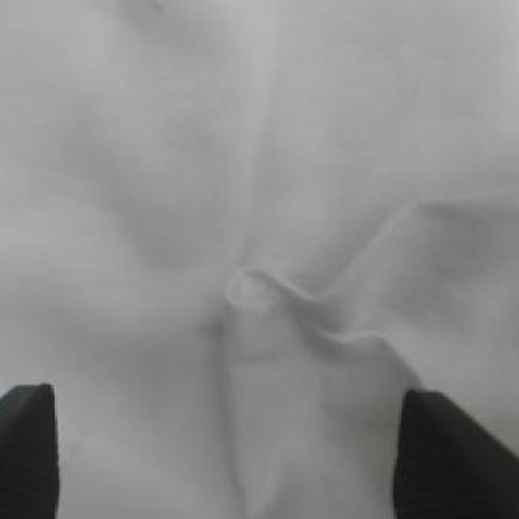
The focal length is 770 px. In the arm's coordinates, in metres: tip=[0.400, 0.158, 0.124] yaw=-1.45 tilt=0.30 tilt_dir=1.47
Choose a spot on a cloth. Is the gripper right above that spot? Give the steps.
Cloth: at (93, 147)
Going straight down, the gripper lands at: (280, 344)
Gap right in the image ≈ -0.040 m
Gap up in the image ≈ 0.038 m
Image right, in the arm's axes = (cos(yaw), sin(yaw)) = (cos(-1.45), sin(-1.45)) = (0.121, -0.993)
Image up, in the arm's axes = (-sin(yaw), cos(yaw)) = (0.993, 0.121)
Move = gap right · image right + gap up · image up = -0.040 · (0.121, -0.993) + 0.038 · (0.993, 0.121) = (0.033, 0.044) m
New position = tip + move = (0.400, 0.158) + (0.033, 0.044) = (0.433, 0.202) m
Distance to move = √(0.033² + 0.044²) = 0.055 m
Lined up (within 0.02 m)? 0.055 ≥ 0.02, so no
